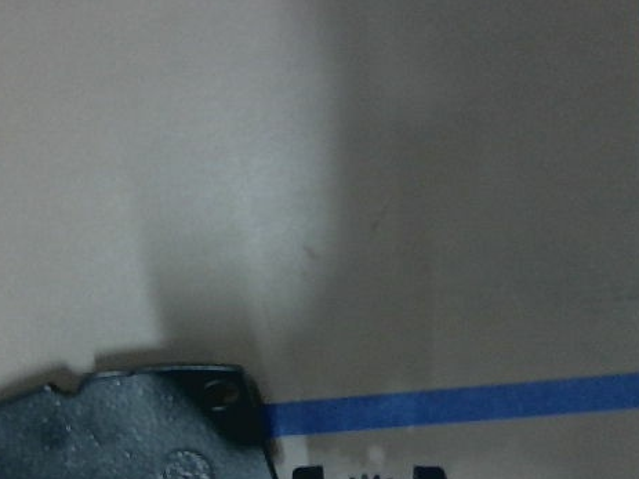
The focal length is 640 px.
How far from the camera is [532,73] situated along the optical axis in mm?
151

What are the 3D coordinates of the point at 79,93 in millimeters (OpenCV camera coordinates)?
(-58, -35, 156)

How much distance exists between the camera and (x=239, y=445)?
16.0 cm

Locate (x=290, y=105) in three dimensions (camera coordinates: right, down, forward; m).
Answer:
(-0.007, -0.032, 0.154)

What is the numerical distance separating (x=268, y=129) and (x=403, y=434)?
0.09 metres

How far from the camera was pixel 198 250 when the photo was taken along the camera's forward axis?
162mm

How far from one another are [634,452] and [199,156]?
0.14 meters

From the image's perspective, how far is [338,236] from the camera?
0.16 metres

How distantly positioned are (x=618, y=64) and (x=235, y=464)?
0.439ft

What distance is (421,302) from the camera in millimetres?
162

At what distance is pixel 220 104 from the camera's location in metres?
0.15

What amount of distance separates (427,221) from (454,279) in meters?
0.02

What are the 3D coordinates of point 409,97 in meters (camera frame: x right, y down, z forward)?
(0.021, -0.033, 0.153)

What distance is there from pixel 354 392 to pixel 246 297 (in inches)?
1.51

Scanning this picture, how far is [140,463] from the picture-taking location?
0.16 meters

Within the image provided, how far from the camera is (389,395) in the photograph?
0.550 feet

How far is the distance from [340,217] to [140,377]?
0.06 meters

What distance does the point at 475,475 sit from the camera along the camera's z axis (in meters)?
0.17
